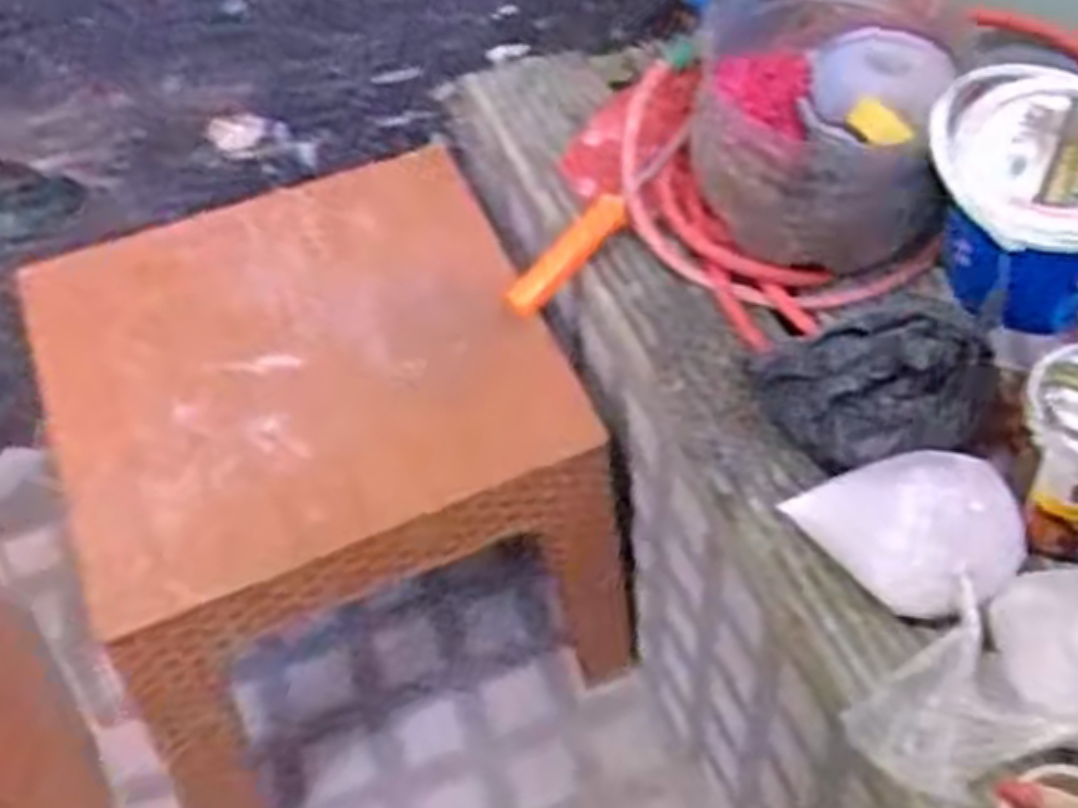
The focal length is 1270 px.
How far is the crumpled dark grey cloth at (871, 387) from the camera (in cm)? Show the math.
Edges: (757, 401), (994, 357)
Real size ~ 19.0 cm
Size in the image = sqrt((994 - 757)**2 + (401 - 357)**2) = 241 px
Depth = focal length * real size / size in the image = 1270 * 19.0 / 241 = 100.1 cm
